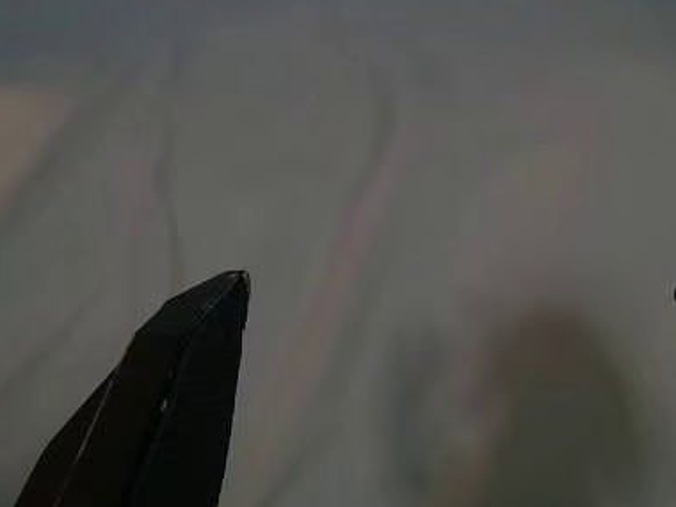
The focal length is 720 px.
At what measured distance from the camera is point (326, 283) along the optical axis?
12.69 inches

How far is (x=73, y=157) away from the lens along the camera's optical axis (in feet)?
1.220

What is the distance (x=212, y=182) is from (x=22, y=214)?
9.1cm

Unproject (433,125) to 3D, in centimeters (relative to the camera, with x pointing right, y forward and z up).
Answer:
(4.8, 36.0, 6.5)

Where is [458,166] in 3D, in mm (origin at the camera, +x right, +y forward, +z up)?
(58, 343, 42)

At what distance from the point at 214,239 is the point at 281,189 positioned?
0.131 feet

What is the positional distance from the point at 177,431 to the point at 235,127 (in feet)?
1.012

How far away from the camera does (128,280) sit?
33.4cm

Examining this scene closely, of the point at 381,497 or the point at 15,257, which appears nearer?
the point at 381,497

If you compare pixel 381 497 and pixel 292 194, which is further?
pixel 292 194

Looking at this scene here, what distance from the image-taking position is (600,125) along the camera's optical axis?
0.343 m

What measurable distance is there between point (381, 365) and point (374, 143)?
116 mm

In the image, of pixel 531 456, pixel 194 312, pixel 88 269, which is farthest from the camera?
pixel 88 269

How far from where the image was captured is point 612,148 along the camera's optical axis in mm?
334

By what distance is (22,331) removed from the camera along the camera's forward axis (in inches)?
13.03

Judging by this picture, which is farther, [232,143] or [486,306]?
[232,143]

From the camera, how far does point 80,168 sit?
36.8 cm

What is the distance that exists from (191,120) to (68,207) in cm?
7.4

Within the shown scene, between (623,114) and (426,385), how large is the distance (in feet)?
0.553

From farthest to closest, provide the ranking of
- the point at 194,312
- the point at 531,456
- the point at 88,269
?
the point at 88,269 → the point at 531,456 → the point at 194,312

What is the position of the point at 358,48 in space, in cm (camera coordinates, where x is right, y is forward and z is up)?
(1.2, 40.6, 11.7)

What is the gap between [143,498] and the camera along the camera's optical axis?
7.3 cm

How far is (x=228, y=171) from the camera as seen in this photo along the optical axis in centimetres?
35.9
